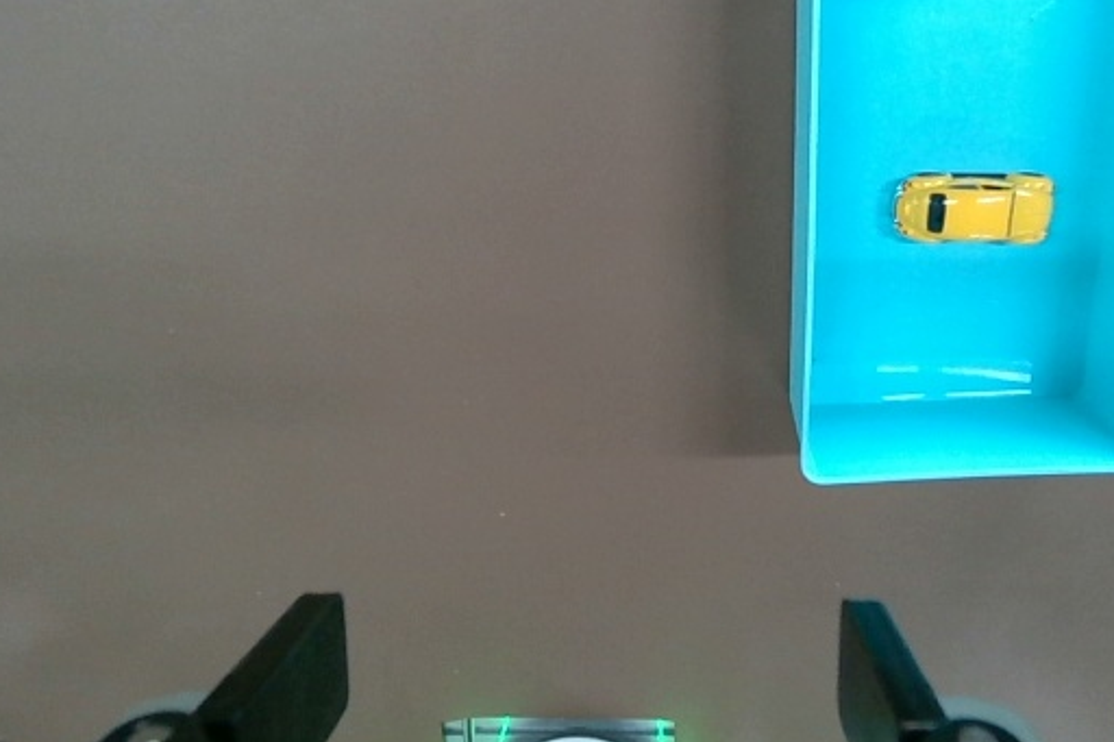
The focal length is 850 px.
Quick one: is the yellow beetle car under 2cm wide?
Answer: no
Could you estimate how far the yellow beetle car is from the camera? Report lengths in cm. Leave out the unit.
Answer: 55
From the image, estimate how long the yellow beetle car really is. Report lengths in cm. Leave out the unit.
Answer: 10
